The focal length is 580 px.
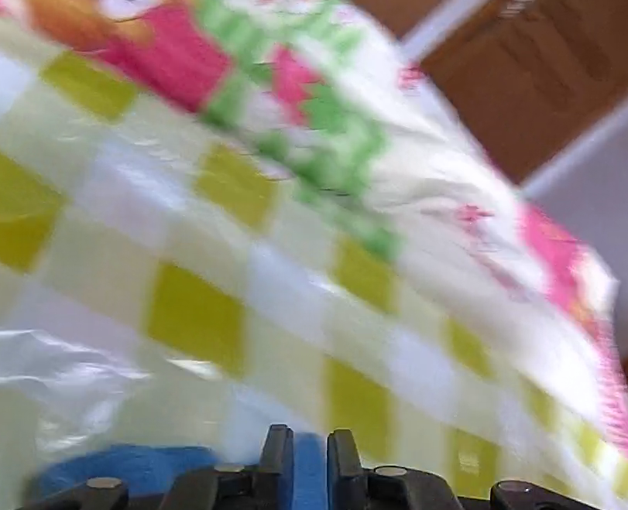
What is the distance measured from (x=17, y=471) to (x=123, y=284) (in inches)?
4.27

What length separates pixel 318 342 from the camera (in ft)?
1.089

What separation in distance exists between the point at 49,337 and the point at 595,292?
3.761 feet

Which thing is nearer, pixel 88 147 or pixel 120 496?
pixel 120 496

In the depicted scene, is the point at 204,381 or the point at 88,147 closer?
the point at 204,381

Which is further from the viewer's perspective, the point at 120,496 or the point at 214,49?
the point at 214,49

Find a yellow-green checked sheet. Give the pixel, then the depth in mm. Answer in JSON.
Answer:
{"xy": [0, 203], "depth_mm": 232}

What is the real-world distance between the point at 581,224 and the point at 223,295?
2667 mm

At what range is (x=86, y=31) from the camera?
1.119 ft

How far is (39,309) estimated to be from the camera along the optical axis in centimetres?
21.7

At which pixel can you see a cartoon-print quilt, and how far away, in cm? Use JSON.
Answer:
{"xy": [155, 18], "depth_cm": 38.9}

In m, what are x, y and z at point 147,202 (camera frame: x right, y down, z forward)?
(-0.088, -0.029, 0.298)

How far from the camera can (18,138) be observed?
258mm

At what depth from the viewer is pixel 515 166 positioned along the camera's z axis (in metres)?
2.954

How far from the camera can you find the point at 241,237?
336mm

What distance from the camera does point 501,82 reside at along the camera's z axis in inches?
104.98

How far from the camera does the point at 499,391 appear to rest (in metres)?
0.436

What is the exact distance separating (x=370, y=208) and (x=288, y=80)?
20.4 cm

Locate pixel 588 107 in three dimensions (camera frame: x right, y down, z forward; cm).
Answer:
(143.0, -79.6, 272.3)
